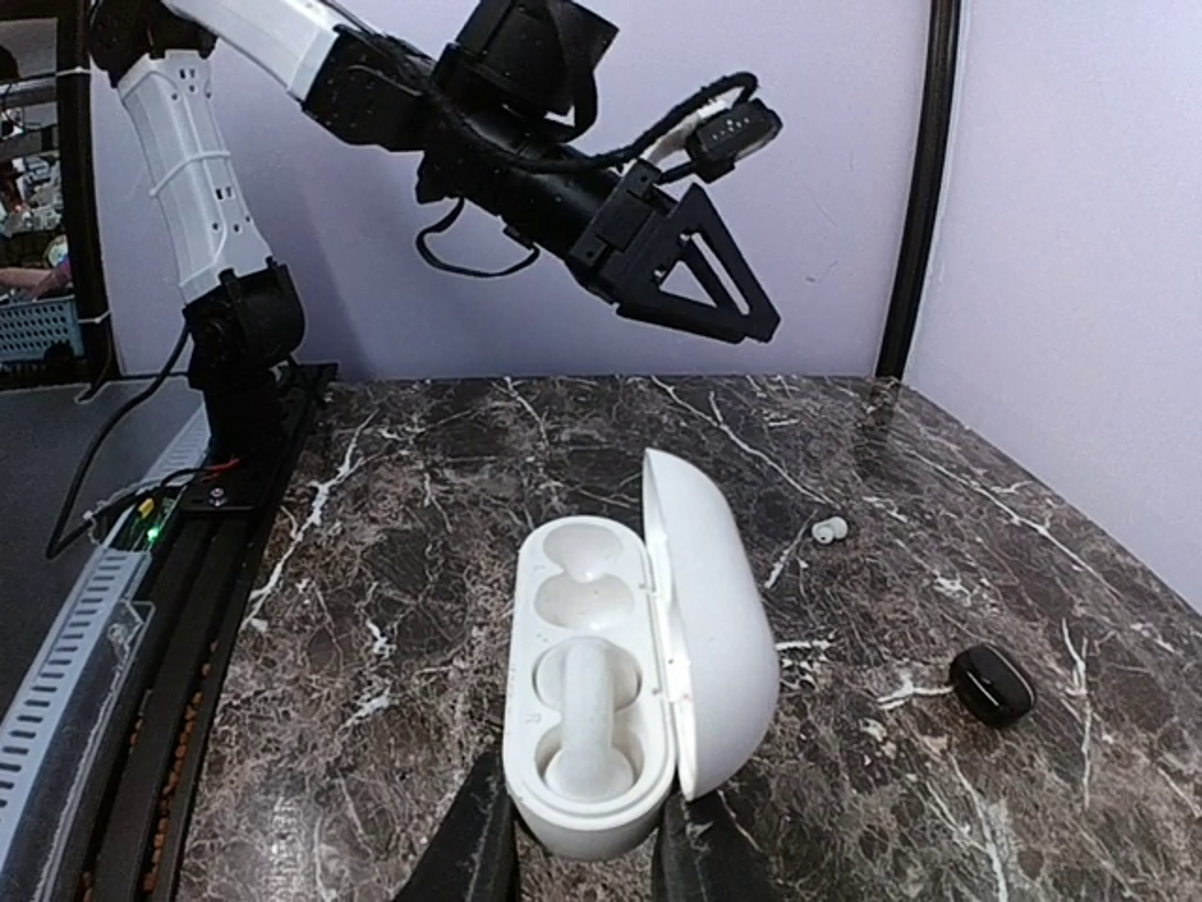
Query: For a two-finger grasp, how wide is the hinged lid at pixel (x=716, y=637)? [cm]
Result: 1.5 cm
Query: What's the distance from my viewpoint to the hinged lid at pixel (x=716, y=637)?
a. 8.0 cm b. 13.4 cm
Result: a.
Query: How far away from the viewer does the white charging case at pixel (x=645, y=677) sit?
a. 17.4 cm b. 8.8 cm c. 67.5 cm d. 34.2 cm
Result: b.
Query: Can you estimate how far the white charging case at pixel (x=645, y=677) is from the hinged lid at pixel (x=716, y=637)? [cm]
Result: 1.4 cm
